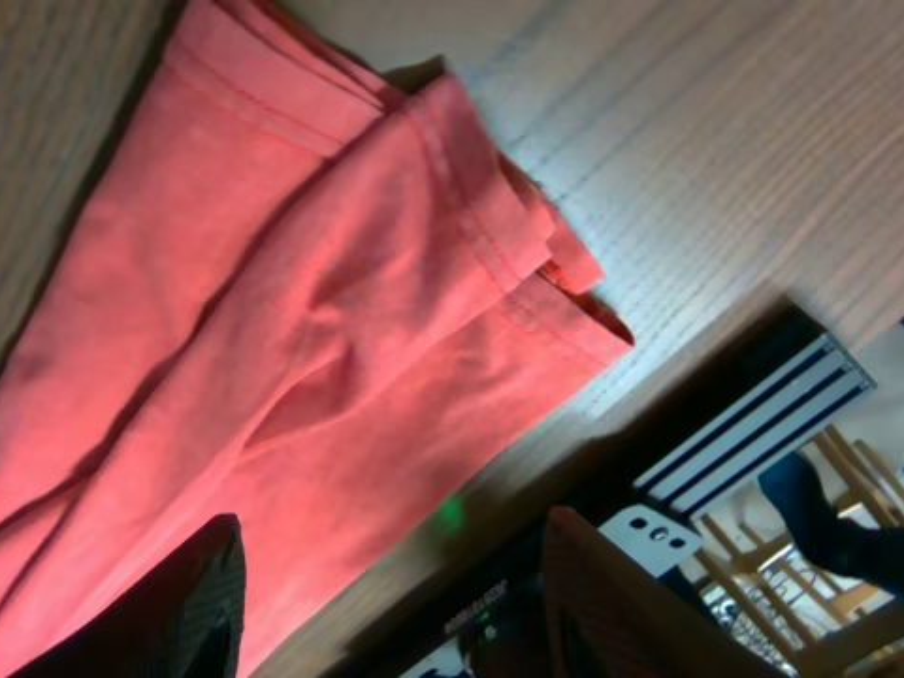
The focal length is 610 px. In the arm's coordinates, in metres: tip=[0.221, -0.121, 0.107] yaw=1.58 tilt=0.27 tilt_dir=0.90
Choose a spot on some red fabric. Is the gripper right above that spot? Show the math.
Red fabric: at (306, 338)
Going straight down, the gripper lands at: (315, 255)
Offset right in the image ~ -0.005 m
Offset up in the image ~ -0.027 m
Image right, in the arm's axes = (cos(yaw), sin(yaw)) = (cos(1.58), sin(1.58)) = (-0.009, 1.000)
Image up, in the arm's axes = (-sin(yaw), cos(yaw)) = (-1.000, -0.009)
Move = offset right * image right + offset up * image up = -0.005 * (-0.009, 1.000) + (-0.027) * (-1.000, -0.009) = (0.027, -0.005) m
Goal = tip + move = (0.221, -0.121) + (0.027, -0.005) = (0.248, -0.126) m
Length of the move = sqrt(0.027**2 + (-0.005)**2) = 0.027 m
Lined up (within 0.02 m)? 0.027 >= 0.02, so no
